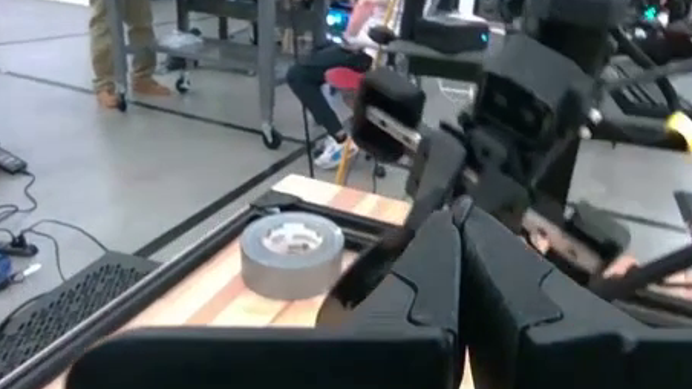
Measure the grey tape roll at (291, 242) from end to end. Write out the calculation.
Real span ≈ 12.4 cm
Edges: (242, 256), (342, 256)
Apparent span = 342 - 242 = 100 px
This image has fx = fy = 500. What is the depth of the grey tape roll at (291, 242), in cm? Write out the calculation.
Distance from the camera = focal length * real span / apparent span = 500 * 12.4 / 100 = 62.0 cm
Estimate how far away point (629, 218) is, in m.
2.54
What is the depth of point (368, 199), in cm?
87.1
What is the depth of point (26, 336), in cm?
73.2
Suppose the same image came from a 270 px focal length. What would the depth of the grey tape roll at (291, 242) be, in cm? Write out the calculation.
Distance from the camera = focal length * real span / apparent span = 270 * 12.4 / 100 = 33.5 cm
